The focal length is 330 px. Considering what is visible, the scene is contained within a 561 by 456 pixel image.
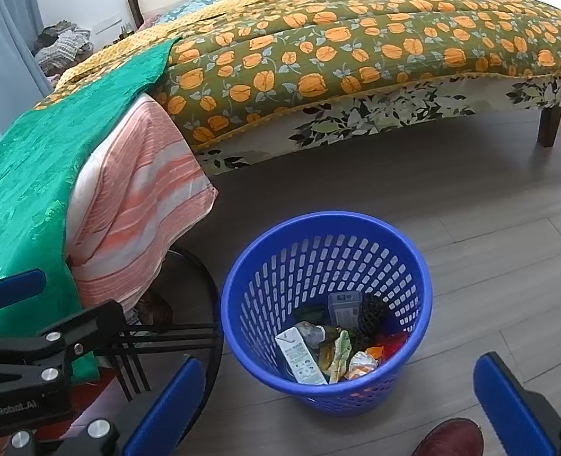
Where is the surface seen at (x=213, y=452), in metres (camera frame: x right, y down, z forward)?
(-0.144, 0.406, 0.495)

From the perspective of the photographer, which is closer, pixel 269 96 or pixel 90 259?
pixel 90 259

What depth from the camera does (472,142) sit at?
89.4cm

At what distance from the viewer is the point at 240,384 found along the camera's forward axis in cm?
57.7

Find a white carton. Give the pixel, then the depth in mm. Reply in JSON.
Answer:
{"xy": [302, 357], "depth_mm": 467}

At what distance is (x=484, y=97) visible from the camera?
672 millimetres

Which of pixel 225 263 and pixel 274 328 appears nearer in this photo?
pixel 274 328

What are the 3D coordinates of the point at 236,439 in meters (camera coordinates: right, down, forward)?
(-0.097, 0.378, 0.504)

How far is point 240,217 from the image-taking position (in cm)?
89.1

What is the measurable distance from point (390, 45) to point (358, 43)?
0.204ft

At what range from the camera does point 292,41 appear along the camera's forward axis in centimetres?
56.9

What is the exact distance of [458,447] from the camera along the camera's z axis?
13.37 inches

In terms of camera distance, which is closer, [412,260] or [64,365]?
[64,365]

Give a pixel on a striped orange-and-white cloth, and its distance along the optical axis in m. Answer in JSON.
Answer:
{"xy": [140, 206], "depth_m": 0.380}

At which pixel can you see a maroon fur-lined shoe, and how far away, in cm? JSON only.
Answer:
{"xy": [443, 455], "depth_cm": 33.1}

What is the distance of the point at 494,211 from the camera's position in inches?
27.05

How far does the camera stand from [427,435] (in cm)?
39.4

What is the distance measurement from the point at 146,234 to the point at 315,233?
0.778 ft

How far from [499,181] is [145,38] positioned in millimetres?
1382

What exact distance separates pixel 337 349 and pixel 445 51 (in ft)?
1.95
